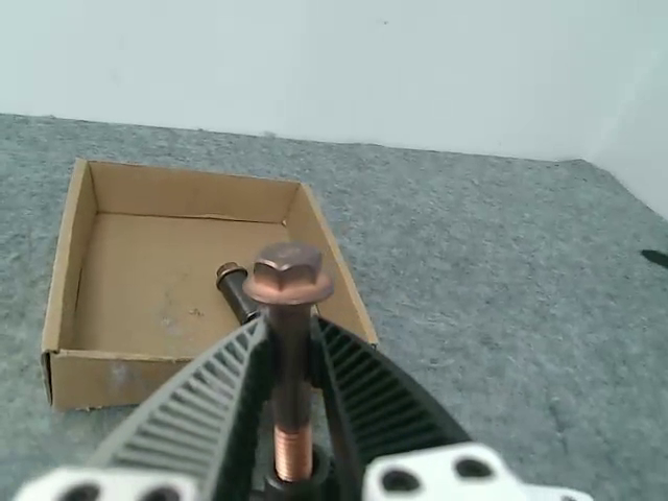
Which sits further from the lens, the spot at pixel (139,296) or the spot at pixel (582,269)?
The spot at pixel (582,269)
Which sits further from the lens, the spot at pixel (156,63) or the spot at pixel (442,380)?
The spot at pixel (156,63)
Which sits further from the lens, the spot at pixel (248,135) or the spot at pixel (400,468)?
The spot at pixel (248,135)
